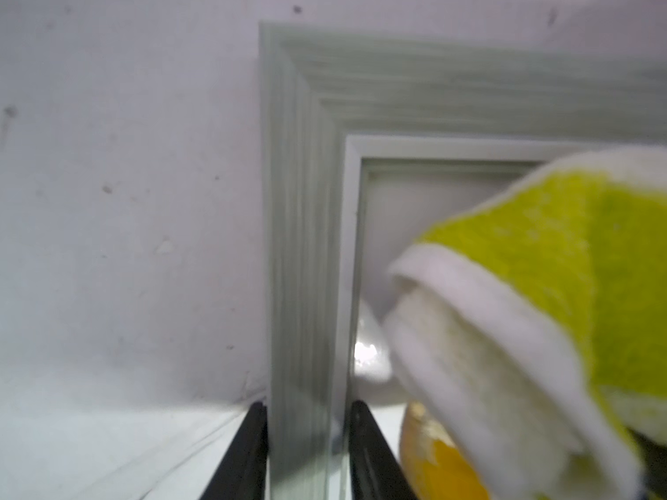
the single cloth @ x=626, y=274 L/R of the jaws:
right
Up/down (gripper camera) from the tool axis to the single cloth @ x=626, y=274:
up
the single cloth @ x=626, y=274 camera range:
0.06 metres
